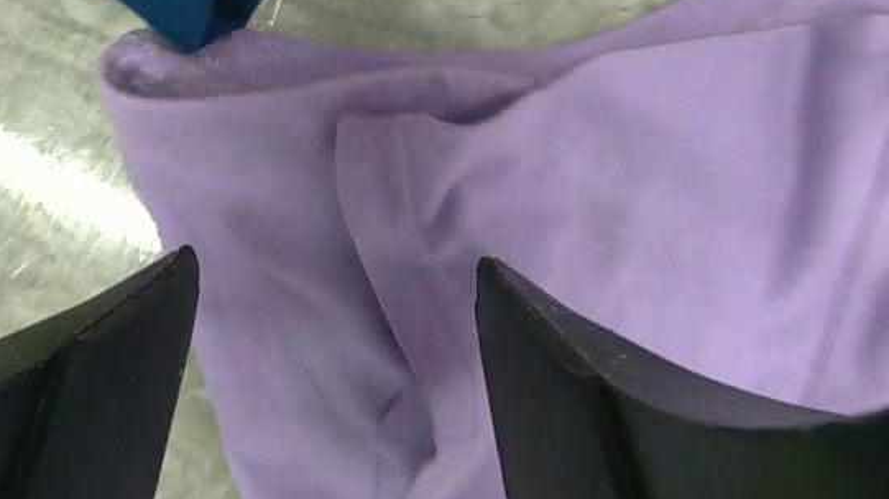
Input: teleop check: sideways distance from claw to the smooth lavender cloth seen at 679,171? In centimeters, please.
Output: Right 10.5 centimeters.
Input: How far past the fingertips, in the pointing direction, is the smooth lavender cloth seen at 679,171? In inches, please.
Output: 2.1 inches.
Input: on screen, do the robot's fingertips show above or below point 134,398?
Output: Above.
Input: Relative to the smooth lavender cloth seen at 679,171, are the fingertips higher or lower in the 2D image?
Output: Lower.
